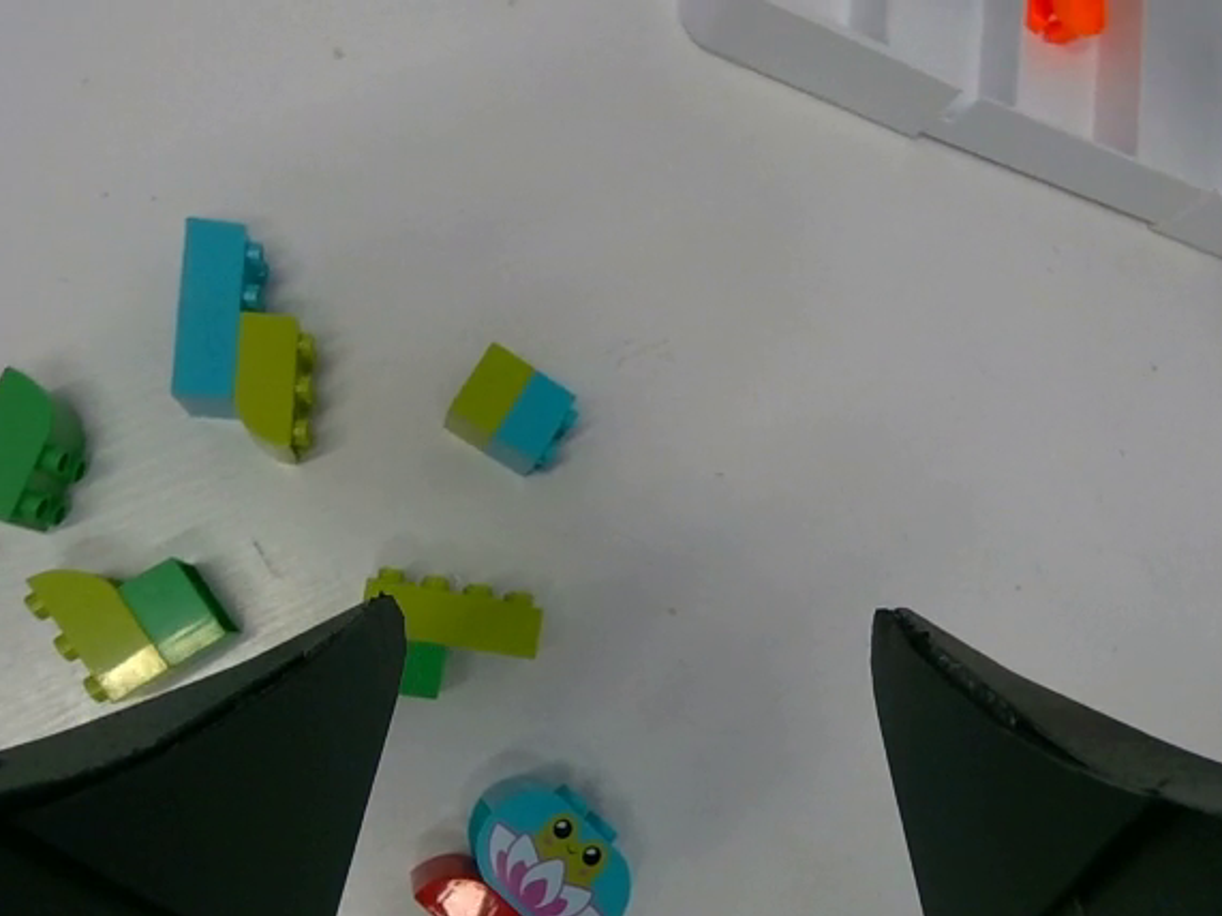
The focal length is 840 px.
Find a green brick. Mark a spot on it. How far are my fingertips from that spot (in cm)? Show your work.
Where the fingertips would meet: at (635, 618), depth ≈ 14.9 cm
Green brick: at (170, 600), depth ≈ 27.1 cm
Ahead = object depth - fingertip depth = 27.1 - 14.9 = 12.2 cm
Right of the fingertips ≈ -15.7 cm
Down from the fingertips ≈ 0.9 cm
Straight-line distance = √(ahead² + right² + down²) = √(12.2² + (-15.7)² + 0.9²) = 19.9 cm
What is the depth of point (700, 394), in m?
0.375
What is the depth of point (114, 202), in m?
0.307
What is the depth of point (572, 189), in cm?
36.7
